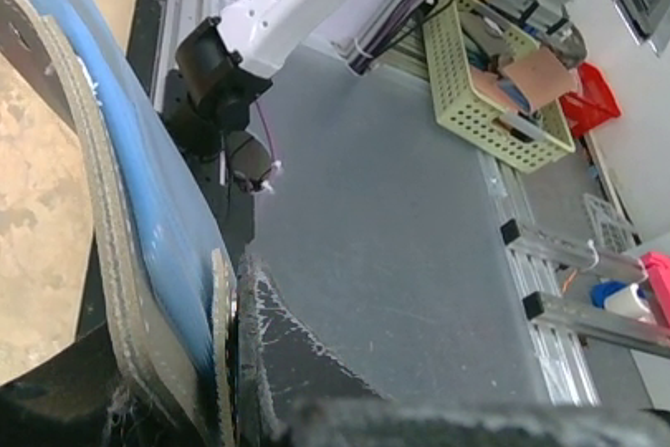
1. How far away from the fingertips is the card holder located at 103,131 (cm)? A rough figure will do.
6 cm.
